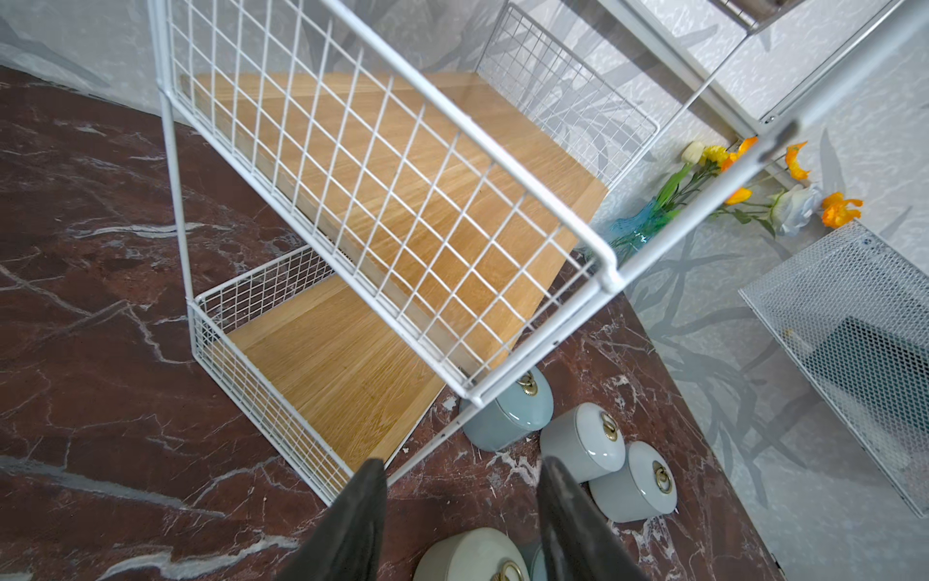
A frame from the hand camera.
quick check: the lid seen at column 653, row 477 left or right of the tool tip
Right.

How far does the TCP still need to travel forward to reach the level of the lid seen at column 653, row 477? Use inches.
~7.3 inches.

